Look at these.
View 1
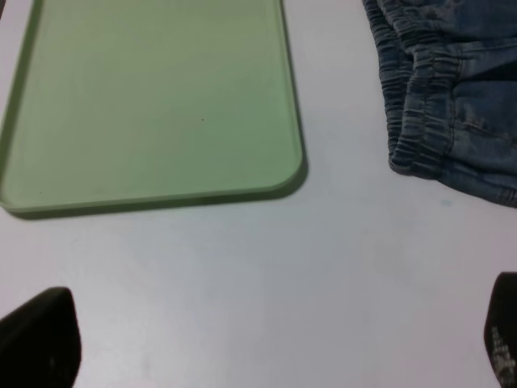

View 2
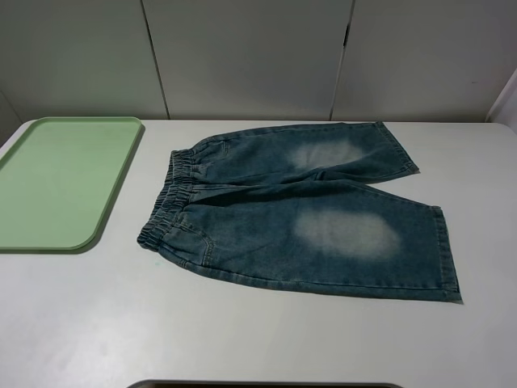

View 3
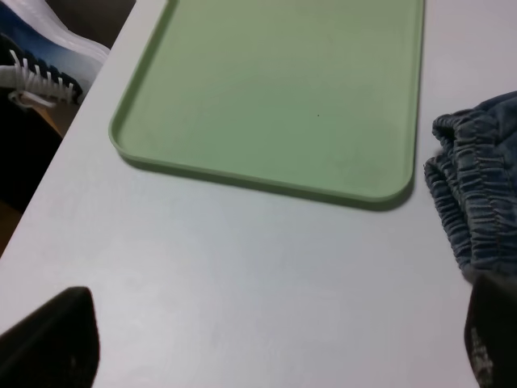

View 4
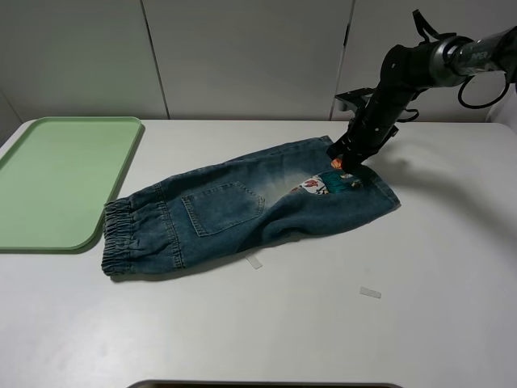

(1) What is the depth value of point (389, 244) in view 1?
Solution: 37.1 cm
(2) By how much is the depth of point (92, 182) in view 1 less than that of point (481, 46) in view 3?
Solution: 8.2 cm
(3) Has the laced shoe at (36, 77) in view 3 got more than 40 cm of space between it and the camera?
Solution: yep
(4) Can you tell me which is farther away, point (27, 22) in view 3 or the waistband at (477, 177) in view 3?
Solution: point (27, 22) in view 3
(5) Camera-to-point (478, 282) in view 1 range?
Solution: 35.2 cm
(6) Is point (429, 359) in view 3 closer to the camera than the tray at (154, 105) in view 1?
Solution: yep
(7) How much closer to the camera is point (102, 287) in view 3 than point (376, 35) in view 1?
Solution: 10.1 cm
